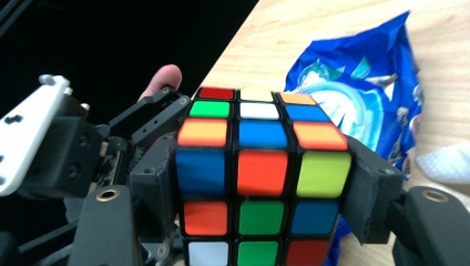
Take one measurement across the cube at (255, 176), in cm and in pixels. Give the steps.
Physical size ≈ 5.6 cm
Edge pixels: (177, 176), (347, 176)
Size in the image = 347 - 177 = 170 px
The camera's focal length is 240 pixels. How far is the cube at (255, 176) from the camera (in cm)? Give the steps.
Depth = focal length * physical size / size in the image = 240 * 5.6 / 170 = 7.9 cm
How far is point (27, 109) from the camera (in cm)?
11.4
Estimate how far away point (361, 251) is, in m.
0.16
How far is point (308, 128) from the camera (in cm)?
8.6
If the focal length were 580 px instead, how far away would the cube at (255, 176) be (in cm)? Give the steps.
Depth = focal length * physical size / size in the image = 580 * 5.6 / 170 = 19.1 cm
